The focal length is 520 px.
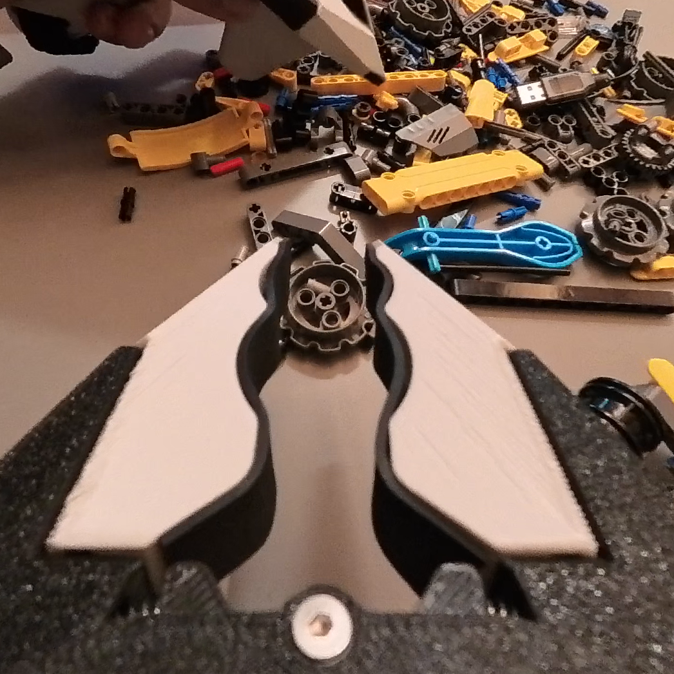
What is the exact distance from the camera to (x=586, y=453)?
0.253 ft

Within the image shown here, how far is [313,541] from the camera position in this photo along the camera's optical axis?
0.588 ft

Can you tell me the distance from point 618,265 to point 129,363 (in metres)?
0.228

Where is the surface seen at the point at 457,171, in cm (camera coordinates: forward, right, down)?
(23.8, 5.6, -7.9)

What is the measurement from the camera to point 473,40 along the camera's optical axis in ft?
0.955

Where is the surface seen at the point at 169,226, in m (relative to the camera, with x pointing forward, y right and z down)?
(0.225, -0.074, -0.050)

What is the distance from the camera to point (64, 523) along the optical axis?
0.067 metres

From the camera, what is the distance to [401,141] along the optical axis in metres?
0.243

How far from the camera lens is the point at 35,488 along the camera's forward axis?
0.234 ft

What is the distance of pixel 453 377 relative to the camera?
0.090 meters

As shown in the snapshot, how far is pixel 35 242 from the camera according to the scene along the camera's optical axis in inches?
8.45

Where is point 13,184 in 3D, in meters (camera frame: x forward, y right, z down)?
(0.225, -0.144, -0.069)

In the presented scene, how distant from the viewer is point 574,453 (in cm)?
7.7
